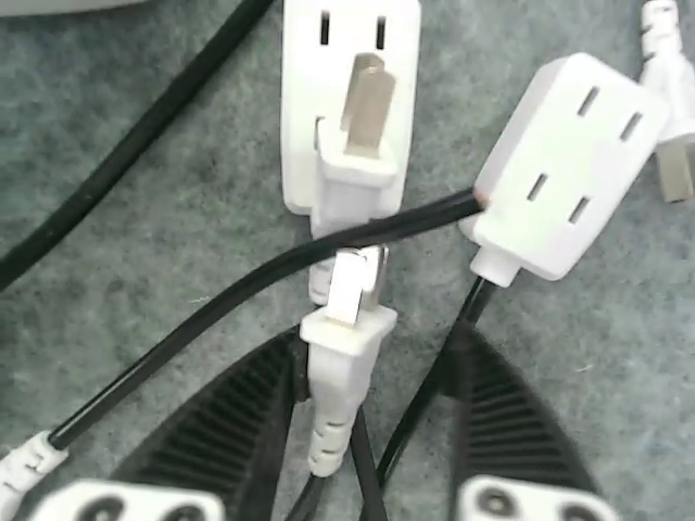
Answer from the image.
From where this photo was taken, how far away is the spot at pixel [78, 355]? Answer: 12.8 cm
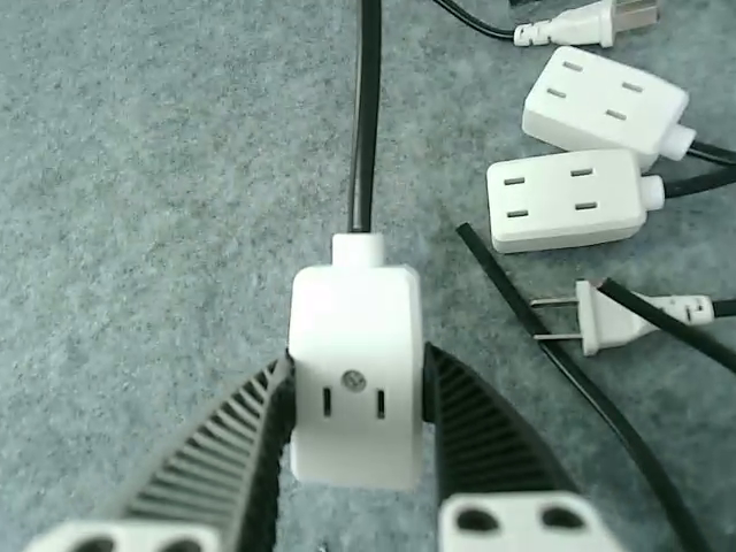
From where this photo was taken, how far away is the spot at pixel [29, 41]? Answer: 31.7 cm
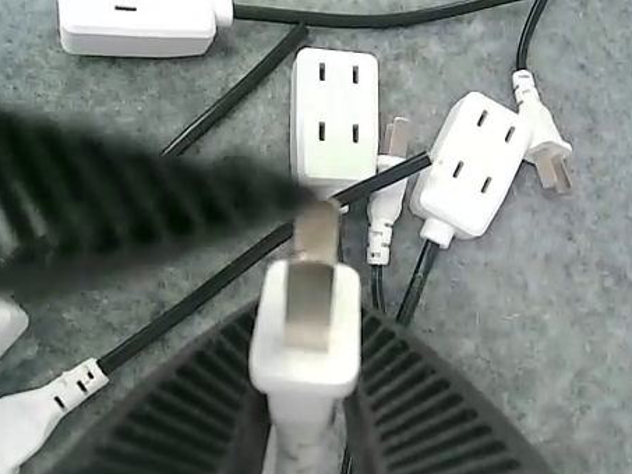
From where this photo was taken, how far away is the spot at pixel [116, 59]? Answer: 22.5 cm
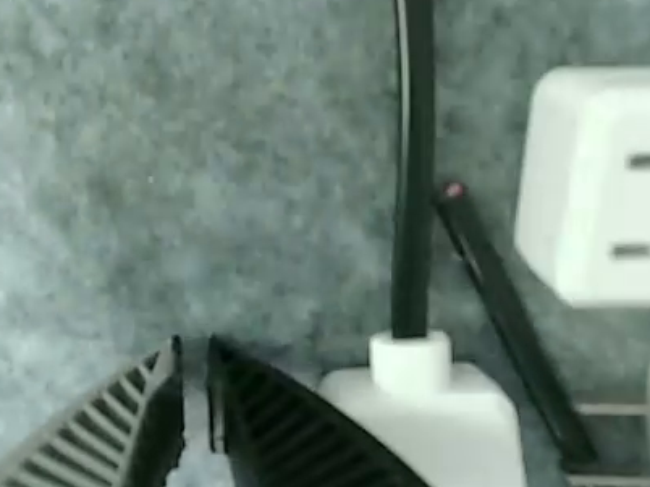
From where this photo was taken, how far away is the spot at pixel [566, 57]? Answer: 11.1 cm
